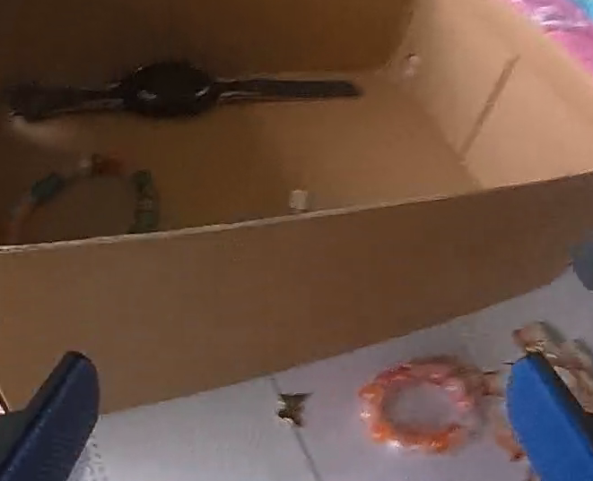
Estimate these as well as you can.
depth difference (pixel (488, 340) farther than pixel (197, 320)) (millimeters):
113
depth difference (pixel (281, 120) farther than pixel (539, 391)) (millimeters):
254
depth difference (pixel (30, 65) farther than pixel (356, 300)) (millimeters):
97
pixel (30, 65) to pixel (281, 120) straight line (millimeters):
166
